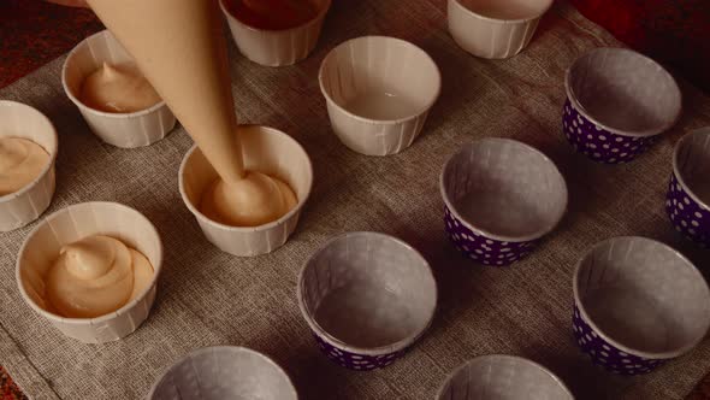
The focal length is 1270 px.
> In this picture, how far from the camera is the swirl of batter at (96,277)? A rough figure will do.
55 cm
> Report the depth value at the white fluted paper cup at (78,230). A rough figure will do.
56 cm
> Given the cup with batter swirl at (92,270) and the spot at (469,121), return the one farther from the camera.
The spot at (469,121)
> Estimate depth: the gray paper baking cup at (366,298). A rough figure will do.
56 cm
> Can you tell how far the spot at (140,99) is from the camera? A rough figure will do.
60 cm
